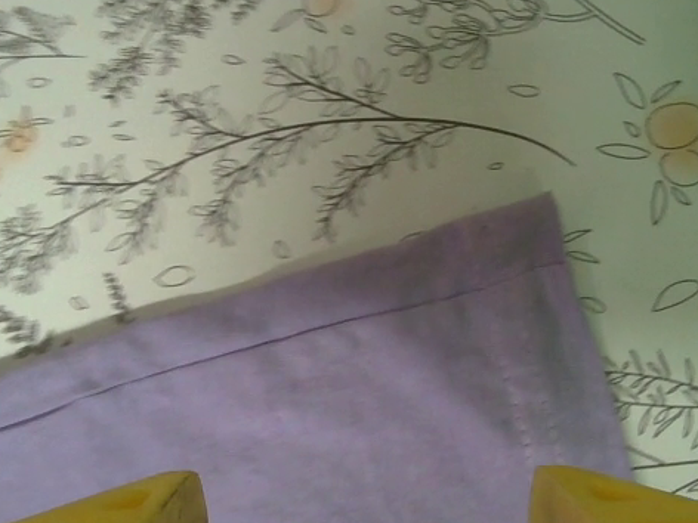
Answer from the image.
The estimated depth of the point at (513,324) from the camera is 13.4 cm.
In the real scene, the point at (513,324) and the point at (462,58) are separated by 6.7 cm, point to point.
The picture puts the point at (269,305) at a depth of 14.8 cm.
